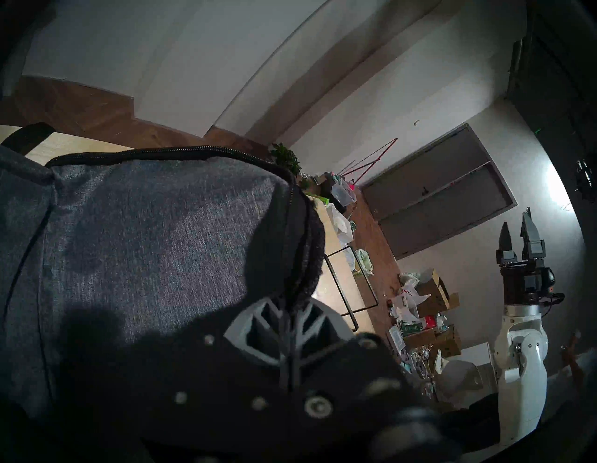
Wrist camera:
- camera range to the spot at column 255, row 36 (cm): 107.3
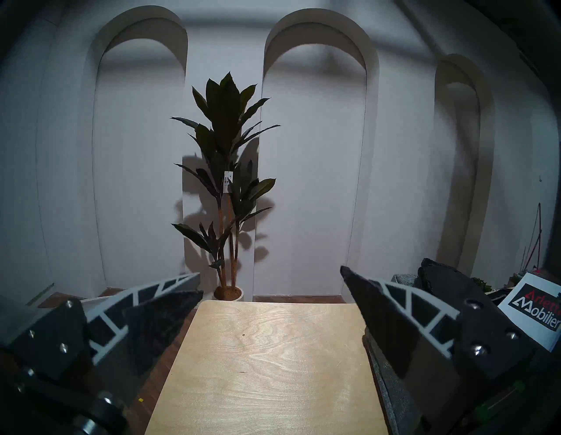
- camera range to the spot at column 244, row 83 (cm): 127.2
